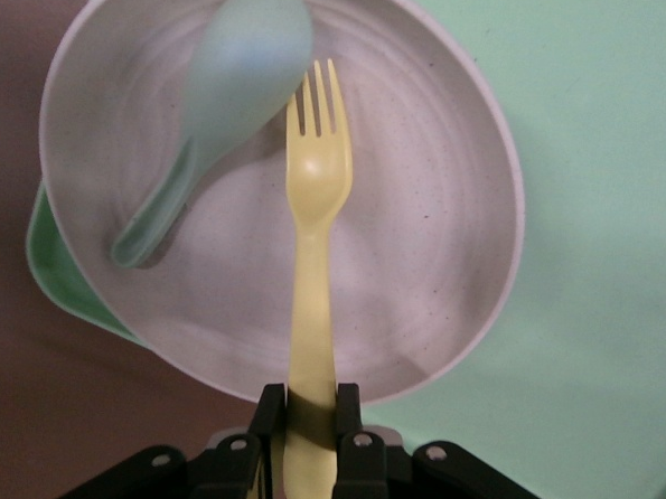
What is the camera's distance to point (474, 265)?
0.656 feet

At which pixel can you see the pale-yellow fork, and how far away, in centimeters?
[311, 259], 16.3 centimeters

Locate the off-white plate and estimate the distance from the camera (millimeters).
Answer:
(427, 235), 208 millimeters

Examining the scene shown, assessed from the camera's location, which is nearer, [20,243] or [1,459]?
[20,243]

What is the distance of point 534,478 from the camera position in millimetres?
241

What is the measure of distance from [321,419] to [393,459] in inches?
1.85

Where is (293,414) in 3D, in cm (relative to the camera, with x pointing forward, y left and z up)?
(16.0, 1.4, -6.1)

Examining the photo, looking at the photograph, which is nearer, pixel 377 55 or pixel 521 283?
pixel 377 55

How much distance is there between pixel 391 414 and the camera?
0.239m

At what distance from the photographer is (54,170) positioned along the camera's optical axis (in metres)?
0.187

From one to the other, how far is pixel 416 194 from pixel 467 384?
0.352ft

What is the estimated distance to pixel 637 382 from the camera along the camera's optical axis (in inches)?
8.74

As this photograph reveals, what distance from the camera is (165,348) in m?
0.212

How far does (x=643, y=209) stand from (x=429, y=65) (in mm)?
123

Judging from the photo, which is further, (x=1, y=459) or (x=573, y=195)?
(x=1, y=459)

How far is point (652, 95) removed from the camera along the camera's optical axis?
0.189 m

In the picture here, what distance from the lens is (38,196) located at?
21.6 cm

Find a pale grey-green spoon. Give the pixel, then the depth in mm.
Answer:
(219,96), 173 mm

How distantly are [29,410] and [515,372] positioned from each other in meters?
0.285

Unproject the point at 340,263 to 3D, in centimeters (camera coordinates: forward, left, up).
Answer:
(21.7, -0.4, -0.7)
